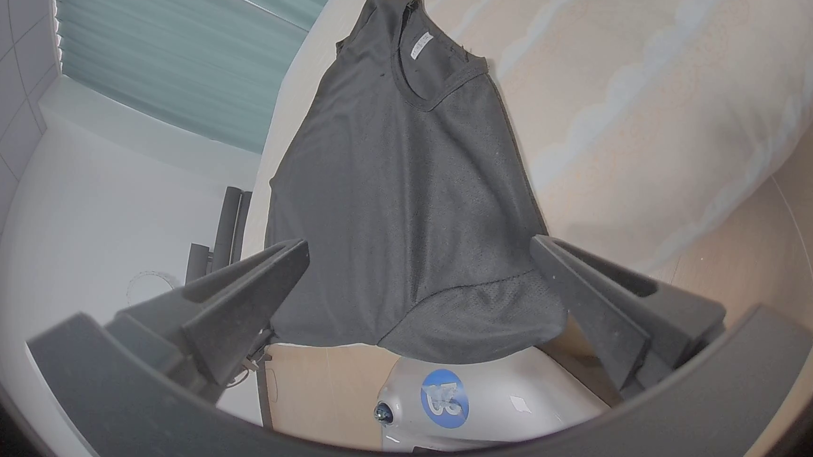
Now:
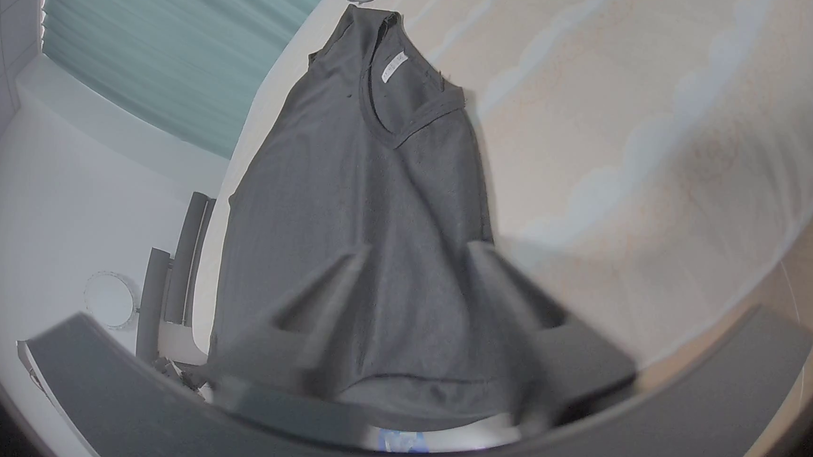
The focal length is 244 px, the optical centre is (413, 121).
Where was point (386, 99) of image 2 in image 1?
[418, 73]
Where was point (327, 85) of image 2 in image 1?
[359, 68]
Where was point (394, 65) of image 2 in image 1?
[421, 44]
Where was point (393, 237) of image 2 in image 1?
[436, 179]
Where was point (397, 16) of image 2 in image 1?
[418, 1]
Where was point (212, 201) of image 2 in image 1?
[246, 193]
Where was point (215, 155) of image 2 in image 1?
[245, 150]
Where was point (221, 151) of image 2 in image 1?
[250, 146]
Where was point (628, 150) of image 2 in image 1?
[609, 91]
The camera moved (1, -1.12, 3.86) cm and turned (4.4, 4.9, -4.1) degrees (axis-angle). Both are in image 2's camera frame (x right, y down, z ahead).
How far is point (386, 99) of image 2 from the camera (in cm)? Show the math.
Match in image 1: (418, 73)
Lens distortion: small
With the camera's turn undone = (418, 73) rotated by (-4.4, -4.9, 4.1) degrees = (400, 92)
Parallax in x = 400 - 386 = 14 px
Pixels from centre = 400 - 413 = -13 px
Depth = (focal length * move right - pixels from centre * move ahead) / parallax = (244 * 1 - (-13) * 3.86) / 14 = (244 - (-50.18)) / 14 = 294.18 / 14 = 21.0 cm
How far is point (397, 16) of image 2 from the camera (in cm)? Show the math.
Match in image 1: (418, 1)
Lens distortion: small
With the camera's turn undone = (418, 1) rotated by (-4.4, -4.9, 4.1) degrees = (405, 23)
Parallax in x = 405 - 397 = 8 px, too small to triangulate
Depth by eye ≈ 27.0 cm
